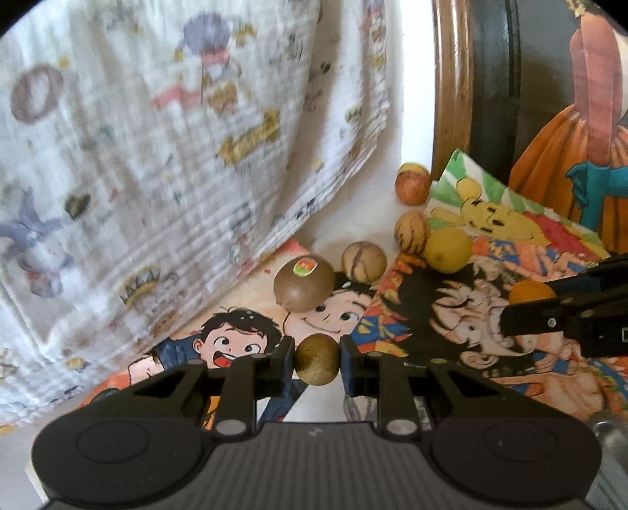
Q1. Tell me the depth offset from the yellow round fruit at column 448, row 250 to the white bench at column 353, row 227. Use inches. Just the number.
A1. 4.7

Q2. How far from the camera would you say the point at column 316, row 129 is in inches? Just the number.
A2. 11.9

Q3. Does the camera see the reddish apple at column 411, row 187 from a shorter distance than the printed white cloth at column 156, row 137?
A3. No

Q4. Check: the striped pale fruit at column 362, row 261 nearer than 7 in to camera?
A4. No

Q5. How far does the kiwi at column 303, row 282 lie from the point of view of this shot in inches? Just the number.
A5. 10.4

Q6. Who's farther from the camera here, the small brown round fruit at column 317, row 359 or the point at column 148, row 270?
A6. point at column 148, row 270

